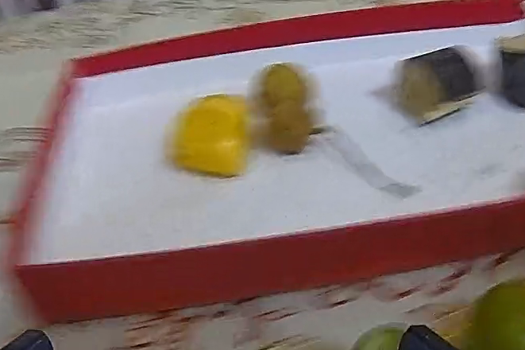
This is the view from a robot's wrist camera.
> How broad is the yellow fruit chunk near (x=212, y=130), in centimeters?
around 3.8cm
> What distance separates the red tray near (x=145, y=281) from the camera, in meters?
around 0.217m
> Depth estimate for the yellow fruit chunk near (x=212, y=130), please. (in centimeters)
around 28.3cm
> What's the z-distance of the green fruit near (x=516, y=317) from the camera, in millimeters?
around 170mm
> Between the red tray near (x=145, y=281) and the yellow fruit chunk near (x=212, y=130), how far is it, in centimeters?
around 9.4cm
